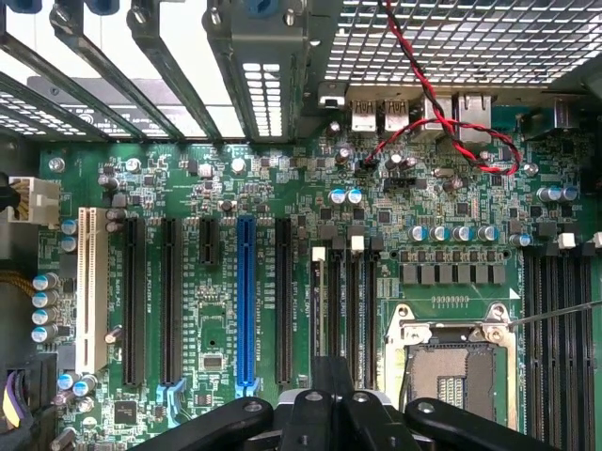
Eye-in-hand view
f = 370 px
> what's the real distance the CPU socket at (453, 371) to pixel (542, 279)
7.5 centimetres
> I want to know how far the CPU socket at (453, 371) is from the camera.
21.1 centimetres
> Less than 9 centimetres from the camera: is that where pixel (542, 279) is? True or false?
false
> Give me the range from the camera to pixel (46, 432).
19.2 centimetres
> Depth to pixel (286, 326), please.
20.2 centimetres
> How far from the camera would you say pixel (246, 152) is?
21.2 centimetres
